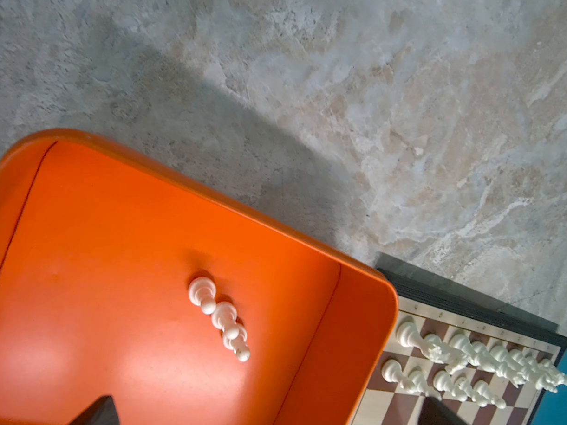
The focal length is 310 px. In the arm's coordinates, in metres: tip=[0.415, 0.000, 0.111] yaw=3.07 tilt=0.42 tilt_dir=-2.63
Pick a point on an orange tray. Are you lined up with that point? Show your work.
Orange tray: at (70, 321)
Spot straight below the gripper: (207, 290)
Gap right in the picture ≈ -0.070 m
Gap up in the picture ≈ -0.009 m
Picture right, in the arm's axes = (cos(yaw), sin(yaw)) = (cos(3.07), sin(3.07)) = (-0.997, 0.072)
Picture up, in the arm's axes = (-sin(yaw), cos(yaw)) = (-0.072, -0.997)
Move = gap right × picture right + gap up × picture up = -0.070 × (-0.997, 0.072) + (-0.009) × (-0.072, -0.997) = (0.070, 0.004) m
Goal = tip + move = (0.415, 0.000) + (0.070, 0.004) = (0.485, 0.004) m
Length of the move = √(0.070² + 0.004²) = 0.070 m
Lined up (within 0.02 m)? 0.070 ≥ 0.02, so no
